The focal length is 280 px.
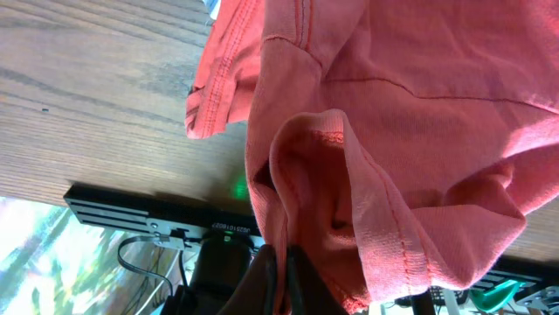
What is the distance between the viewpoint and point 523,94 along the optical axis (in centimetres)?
18.8

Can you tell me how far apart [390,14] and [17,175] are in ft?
1.479

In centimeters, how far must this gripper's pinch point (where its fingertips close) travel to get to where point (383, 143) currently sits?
12.6

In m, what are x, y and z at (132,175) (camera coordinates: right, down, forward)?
(-0.173, 0.020, 0.327)

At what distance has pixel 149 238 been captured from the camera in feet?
1.184

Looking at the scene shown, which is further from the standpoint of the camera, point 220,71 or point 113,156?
point 113,156

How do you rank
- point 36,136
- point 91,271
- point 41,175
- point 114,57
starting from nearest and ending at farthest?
point 114,57 < point 36,136 < point 41,175 < point 91,271

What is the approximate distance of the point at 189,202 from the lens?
1.156 ft

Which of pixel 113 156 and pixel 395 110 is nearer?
pixel 395 110

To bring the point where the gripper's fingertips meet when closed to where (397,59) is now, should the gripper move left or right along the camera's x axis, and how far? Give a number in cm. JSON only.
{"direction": "right", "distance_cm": 7.6}

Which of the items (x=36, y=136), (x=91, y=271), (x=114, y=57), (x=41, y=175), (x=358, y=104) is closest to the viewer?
(x=358, y=104)

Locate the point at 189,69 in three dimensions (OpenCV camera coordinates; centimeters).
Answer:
(-7.3, -7.0, 22.4)

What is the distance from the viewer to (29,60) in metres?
0.233

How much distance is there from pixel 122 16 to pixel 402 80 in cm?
19.9

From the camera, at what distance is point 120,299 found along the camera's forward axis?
138.3 cm

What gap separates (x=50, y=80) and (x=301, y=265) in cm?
28.5

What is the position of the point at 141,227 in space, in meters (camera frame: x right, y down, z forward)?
(-0.181, 0.090, 0.365)

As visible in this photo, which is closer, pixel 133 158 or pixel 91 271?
pixel 133 158

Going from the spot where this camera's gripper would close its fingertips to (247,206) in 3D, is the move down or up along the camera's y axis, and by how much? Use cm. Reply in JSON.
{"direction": "down", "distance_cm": 2.4}

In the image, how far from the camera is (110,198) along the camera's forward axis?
13.79 inches

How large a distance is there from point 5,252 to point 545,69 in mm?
1078

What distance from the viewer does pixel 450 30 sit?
0.574 ft

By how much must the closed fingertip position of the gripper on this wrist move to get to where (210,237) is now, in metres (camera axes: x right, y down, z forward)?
(-0.085, 0.063, 0.248)

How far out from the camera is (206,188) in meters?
0.329

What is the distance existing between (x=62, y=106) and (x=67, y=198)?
0.459 ft

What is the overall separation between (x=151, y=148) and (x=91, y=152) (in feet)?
0.245

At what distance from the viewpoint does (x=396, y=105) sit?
187 mm
